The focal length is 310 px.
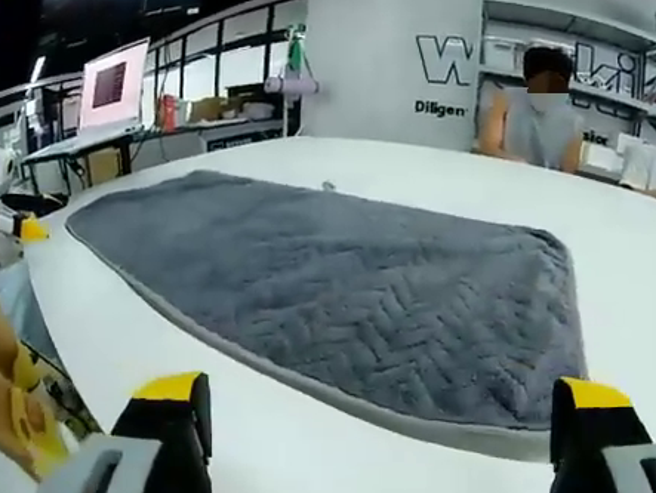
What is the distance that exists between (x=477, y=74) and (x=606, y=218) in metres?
1.981

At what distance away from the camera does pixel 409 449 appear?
12.9 centimetres

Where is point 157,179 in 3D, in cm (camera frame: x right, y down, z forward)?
(-42.2, -15.3, 66.9)

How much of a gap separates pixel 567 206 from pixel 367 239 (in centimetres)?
45.3

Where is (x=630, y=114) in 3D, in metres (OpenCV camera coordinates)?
(2.409, -1.081, 1.453)

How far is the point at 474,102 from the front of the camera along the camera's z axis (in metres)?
2.201

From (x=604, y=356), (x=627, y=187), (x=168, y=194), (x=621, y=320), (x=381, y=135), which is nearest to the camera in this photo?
(x=604, y=356)

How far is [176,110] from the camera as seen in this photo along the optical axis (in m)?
2.276

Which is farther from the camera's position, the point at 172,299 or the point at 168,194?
the point at 168,194

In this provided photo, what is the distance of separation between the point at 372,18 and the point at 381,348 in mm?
3039

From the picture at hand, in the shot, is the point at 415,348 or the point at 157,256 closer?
the point at 415,348

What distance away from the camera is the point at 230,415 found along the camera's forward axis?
15.3 centimetres

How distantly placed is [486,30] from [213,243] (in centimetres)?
269.0

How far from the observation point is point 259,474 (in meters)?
0.119

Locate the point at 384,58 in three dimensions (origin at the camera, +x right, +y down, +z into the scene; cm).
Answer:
(44.8, -169.5, 240.7)

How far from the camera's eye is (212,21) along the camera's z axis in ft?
11.861

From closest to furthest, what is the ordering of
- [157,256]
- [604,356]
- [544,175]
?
[604,356] < [157,256] < [544,175]

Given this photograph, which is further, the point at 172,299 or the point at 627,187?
the point at 627,187

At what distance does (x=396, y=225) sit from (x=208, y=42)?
16.557ft

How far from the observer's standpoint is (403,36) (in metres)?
2.252

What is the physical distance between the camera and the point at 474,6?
1.857 metres

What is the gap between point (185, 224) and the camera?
381 mm
